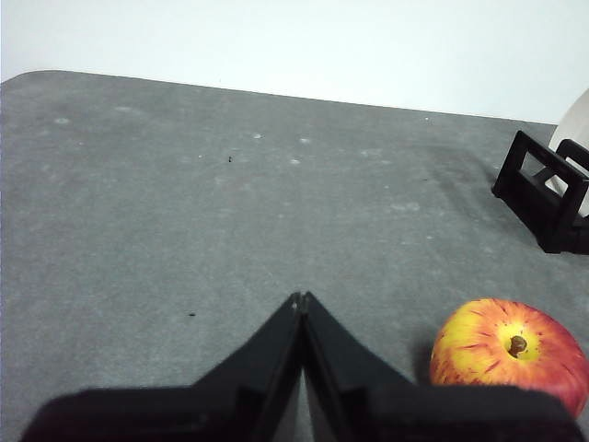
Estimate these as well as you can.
the apple near 493,341 sideways correction (cm; use signs: + is left)	-9.3
gripper advance to level with the apple near 493,341 (cm)	5.5
hand-cam up/down offset from the gripper axis to the apple near 493,341 (cm; count up as positive)	-5.4
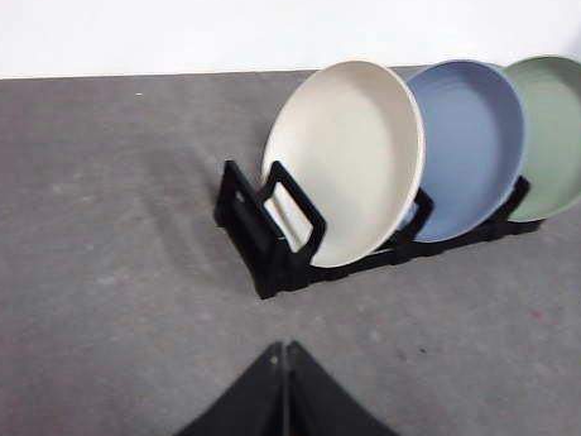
the black plate rack near 279,269 sideways correction (cm; positive means left)	+0.5
gripper advance to level with the black plate rack near 279,269 (cm)	37.3
